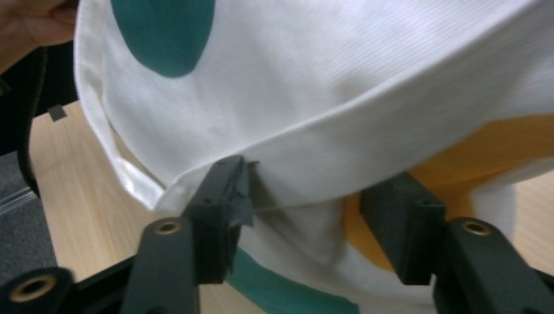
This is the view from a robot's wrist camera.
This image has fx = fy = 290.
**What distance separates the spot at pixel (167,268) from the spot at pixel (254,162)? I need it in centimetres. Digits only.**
5

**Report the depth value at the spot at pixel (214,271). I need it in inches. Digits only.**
3

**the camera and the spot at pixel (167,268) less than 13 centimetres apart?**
Yep

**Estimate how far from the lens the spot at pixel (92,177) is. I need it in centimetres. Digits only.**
37

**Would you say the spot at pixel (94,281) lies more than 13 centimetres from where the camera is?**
Nope

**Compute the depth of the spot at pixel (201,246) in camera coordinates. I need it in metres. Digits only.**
0.07

